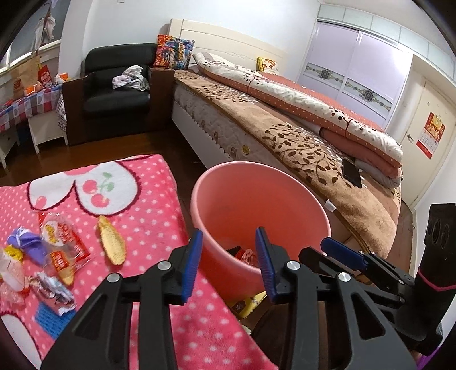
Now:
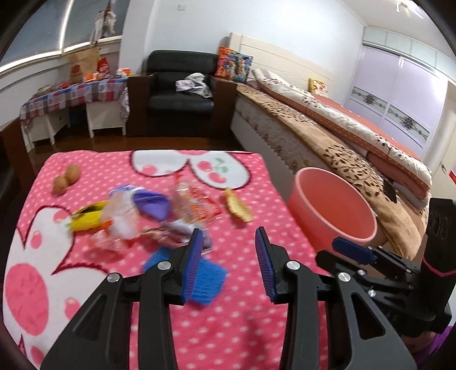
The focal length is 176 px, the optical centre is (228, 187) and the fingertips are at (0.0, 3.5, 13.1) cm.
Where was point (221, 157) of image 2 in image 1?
[110, 170]
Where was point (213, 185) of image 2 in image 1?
[94, 211]
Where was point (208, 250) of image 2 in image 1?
[72, 304]
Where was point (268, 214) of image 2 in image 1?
[152, 247]
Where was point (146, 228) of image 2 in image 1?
[29, 278]
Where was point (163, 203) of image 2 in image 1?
[40, 247]
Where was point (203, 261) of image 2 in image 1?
[65, 319]
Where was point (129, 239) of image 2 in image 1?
[20, 290]
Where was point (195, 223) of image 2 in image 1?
[61, 272]
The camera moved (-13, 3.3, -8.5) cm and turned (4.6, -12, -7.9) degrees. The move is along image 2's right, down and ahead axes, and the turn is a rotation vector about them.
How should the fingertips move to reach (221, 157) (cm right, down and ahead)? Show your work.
Match in image 1: (110, 170)
Lens distortion: too large to triangulate
Depth by eye ≈ 37.7 cm
Right of the camera = (x - centre x) · depth / focal length = (221 - 228) · 37.7 / 176 = -1.5 cm
Down from the camera = (y - centre y) · depth / focal length = (157 - 187) · 37.7 / 176 = -6.4 cm
From the fingertips = (right, down, depth) - fingertips = (-1.5, -6.4, 37.7) - (0.0, 3.5, 13.1) = (-1.5, -9.9, 24.6) cm
Between the fingers? no
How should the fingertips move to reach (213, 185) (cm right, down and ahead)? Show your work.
Match in image 1: (94, 211)
Lens distortion: too large to triangulate
Depth by eye ≈ 32.1 cm
Right of the camera = (x - centre x) · depth / focal length = (213 - 228) · 32.1 / 176 = -2.7 cm
Down from the camera = (y - centre y) · depth / focal length = (185 - 187) · 32.1 / 176 = -0.4 cm
From the fingertips = (right, down, depth) - fingertips = (-2.7, -0.4, 32.1) - (0.0, 3.5, 13.1) = (-2.7, -3.9, 19.0) cm
Between the fingers? no
